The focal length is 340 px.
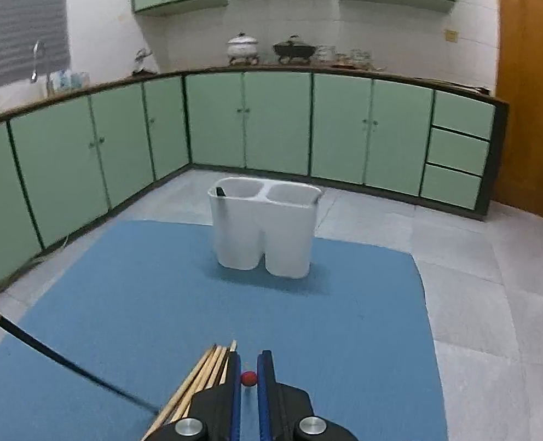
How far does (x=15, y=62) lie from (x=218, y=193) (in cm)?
202.5

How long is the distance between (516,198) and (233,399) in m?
2.886

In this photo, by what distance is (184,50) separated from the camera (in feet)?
8.922

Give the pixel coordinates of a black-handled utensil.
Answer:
[67,365]

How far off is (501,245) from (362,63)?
1363 mm

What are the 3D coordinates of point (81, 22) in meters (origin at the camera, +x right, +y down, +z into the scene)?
(-1.300, -1.501, 1.833)

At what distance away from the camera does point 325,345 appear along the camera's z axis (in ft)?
1.235

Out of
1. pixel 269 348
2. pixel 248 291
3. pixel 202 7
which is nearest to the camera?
pixel 269 348

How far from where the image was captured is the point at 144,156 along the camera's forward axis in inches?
80.70

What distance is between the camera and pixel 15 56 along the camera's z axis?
1.447m

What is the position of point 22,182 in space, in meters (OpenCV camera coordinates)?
(-1.148, -0.229, 1.257)

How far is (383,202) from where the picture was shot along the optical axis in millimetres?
2049

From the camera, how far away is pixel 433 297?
48.33 inches

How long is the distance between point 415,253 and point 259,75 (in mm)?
1443

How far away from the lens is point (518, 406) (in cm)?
73.8

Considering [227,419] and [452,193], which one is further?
[452,193]

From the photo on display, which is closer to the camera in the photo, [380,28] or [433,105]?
[433,105]

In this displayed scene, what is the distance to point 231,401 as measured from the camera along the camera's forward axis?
0.293ft
